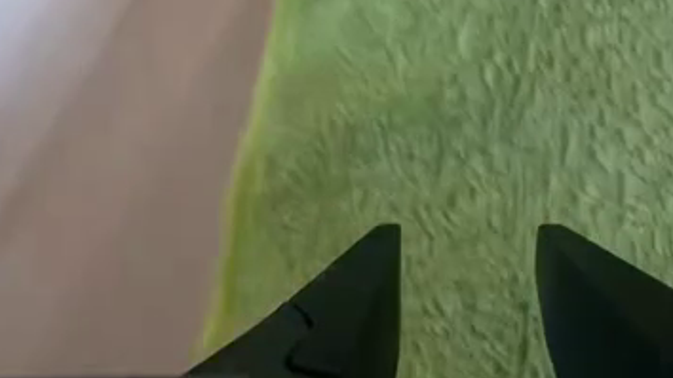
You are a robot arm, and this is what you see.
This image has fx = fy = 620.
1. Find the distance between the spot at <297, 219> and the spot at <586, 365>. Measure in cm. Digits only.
7.7
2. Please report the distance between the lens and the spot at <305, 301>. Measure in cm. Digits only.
7.7
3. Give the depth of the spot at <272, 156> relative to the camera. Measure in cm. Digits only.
15.0
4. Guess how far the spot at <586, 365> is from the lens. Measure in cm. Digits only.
8.1
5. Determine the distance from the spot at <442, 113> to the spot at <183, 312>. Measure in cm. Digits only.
7.4
